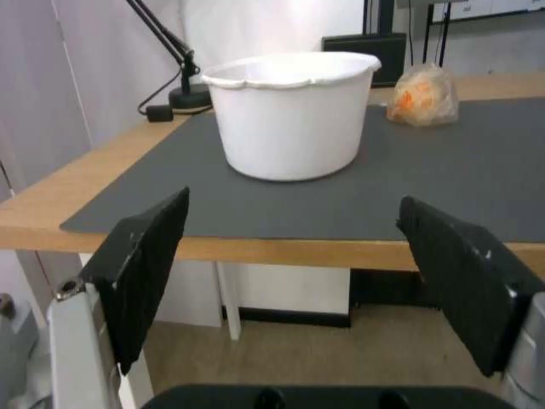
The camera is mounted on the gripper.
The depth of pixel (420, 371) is 38.4 in.
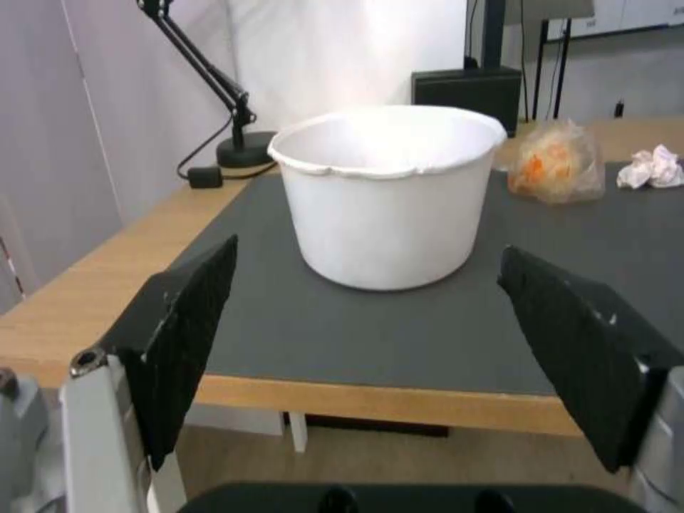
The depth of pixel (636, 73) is 99.0 in.
